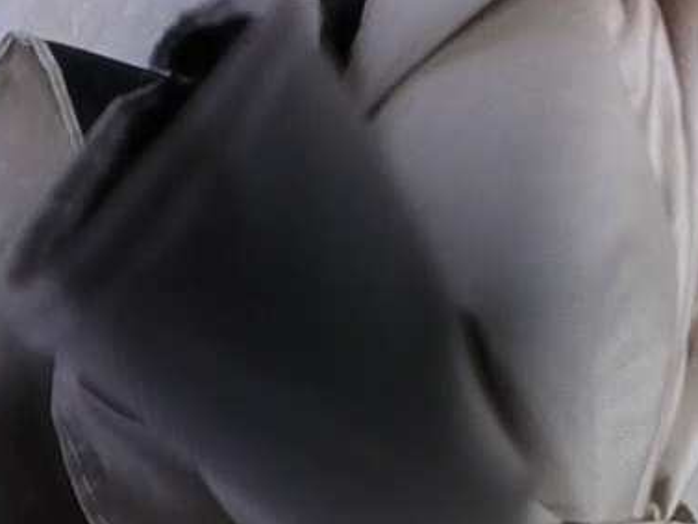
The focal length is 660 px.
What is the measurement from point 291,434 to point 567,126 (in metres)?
0.042

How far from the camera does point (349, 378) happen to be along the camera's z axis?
0.206 feet

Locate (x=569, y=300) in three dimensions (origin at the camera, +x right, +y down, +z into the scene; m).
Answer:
(0.022, 0.004, 0.062)

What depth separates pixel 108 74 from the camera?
0.079 m

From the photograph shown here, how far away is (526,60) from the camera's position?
6.5 cm

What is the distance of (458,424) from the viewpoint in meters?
0.061

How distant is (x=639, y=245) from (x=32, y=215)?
0.068m

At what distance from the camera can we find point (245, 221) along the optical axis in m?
0.067

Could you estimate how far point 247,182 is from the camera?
0.068 meters

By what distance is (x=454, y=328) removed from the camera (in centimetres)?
6.3

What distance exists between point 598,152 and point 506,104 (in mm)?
11

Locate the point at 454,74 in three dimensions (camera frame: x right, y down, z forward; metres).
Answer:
(0.011, -0.020, 0.067)

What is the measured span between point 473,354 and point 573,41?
0.035m

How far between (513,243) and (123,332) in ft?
0.134

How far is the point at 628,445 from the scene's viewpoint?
6.2 cm

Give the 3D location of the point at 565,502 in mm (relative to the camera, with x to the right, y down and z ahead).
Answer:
(21, 24, 60)

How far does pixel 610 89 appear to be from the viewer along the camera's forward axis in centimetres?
6.5
